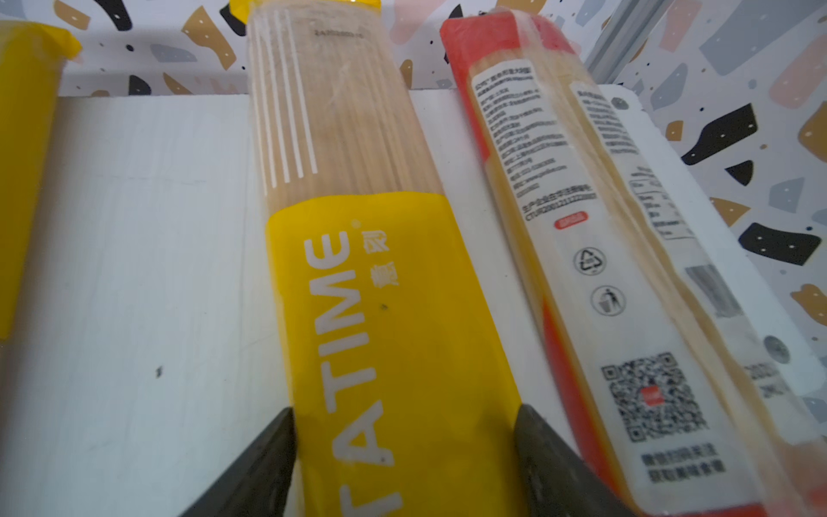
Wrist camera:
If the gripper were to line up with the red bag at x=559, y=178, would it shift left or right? Right.
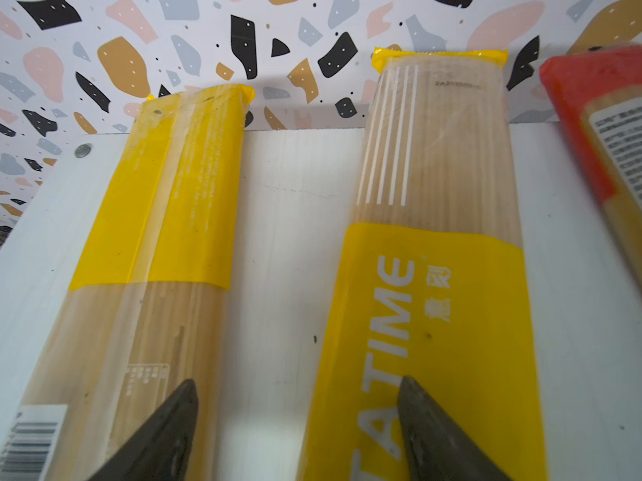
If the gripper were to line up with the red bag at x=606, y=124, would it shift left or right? Right.
